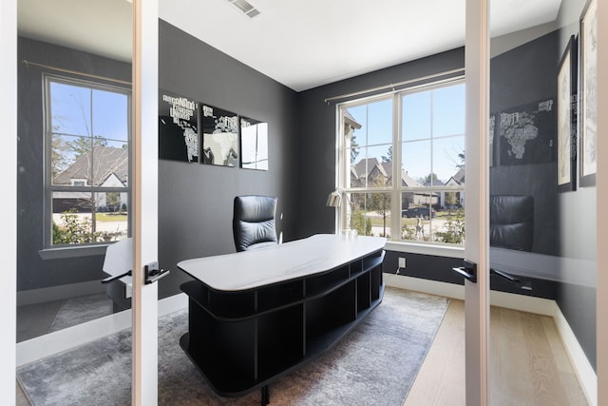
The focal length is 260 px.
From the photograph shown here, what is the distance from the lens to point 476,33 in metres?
0.94

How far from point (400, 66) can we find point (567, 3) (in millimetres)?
2912

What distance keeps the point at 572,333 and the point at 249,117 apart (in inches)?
138

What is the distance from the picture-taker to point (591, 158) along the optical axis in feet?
2.04

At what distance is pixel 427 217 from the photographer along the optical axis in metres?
3.28

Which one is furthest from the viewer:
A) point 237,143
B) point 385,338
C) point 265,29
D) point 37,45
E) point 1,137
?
point 237,143

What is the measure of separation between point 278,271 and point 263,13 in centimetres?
238

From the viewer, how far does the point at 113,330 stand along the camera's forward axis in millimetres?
1024

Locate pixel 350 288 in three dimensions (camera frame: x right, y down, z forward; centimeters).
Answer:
(38, 70, 209)

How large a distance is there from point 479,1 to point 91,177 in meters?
1.56

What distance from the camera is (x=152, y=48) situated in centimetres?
103

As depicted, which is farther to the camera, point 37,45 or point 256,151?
point 256,151

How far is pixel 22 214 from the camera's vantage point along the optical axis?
2.44ft

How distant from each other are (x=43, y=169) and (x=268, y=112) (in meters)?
3.24

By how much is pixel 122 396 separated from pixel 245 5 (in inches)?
114

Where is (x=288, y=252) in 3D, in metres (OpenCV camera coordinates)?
(-0.13, 0.40, 2.08)

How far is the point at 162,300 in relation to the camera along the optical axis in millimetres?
2541

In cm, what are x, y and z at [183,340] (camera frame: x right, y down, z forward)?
(-84, 96, 179)

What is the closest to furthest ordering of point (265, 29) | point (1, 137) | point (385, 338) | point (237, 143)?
point (1, 137)
point (385, 338)
point (265, 29)
point (237, 143)

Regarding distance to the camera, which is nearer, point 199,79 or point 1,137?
point 1,137

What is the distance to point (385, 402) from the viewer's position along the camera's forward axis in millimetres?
1459

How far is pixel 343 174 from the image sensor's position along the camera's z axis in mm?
3990

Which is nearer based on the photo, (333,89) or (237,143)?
(237,143)
